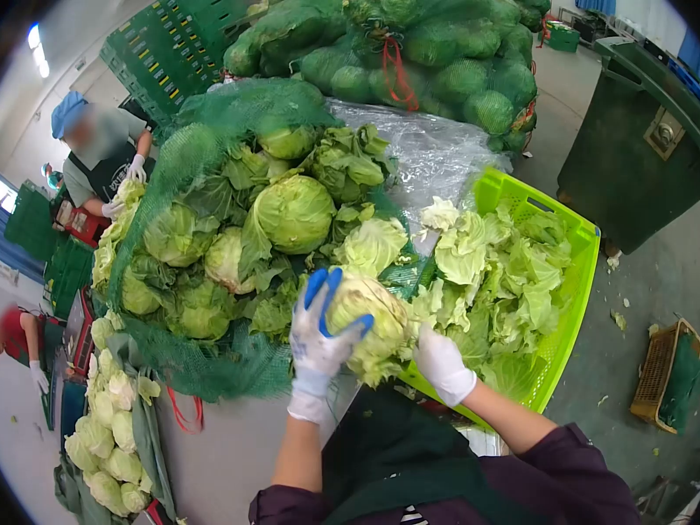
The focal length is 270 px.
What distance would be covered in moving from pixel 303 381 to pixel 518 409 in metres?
0.318

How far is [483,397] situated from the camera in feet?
1.048

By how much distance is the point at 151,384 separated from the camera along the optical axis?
573 millimetres

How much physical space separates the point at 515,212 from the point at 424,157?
0.348 meters

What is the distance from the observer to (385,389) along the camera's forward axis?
0.542 meters

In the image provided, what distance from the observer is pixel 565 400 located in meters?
0.926

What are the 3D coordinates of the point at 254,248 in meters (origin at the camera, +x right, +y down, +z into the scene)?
(-0.186, -0.028, 0.500)

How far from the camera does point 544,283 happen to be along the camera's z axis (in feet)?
1.685

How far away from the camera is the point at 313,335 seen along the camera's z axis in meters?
0.341

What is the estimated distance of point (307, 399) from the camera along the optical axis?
0.323 metres

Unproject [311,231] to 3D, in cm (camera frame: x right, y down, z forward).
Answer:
(-7.1, -5.7, 49.4)

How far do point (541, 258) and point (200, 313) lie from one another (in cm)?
82.1

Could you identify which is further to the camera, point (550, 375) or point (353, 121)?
point (353, 121)

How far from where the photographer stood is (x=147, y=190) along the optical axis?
41.1 centimetres

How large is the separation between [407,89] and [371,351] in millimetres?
652

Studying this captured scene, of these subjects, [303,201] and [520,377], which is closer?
[303,201]

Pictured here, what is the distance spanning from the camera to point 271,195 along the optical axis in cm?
46.6

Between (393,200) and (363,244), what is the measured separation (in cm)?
13.0

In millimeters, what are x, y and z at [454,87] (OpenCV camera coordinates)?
(279, -494, 590)

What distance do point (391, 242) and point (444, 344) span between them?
0.238 meters

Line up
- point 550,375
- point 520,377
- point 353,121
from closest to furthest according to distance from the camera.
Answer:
1. point 550,375
2. point 520,377
3. point 353,121

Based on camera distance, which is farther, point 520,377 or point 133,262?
point 520,377

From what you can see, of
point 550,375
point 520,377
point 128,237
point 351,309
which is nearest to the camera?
point 351,309
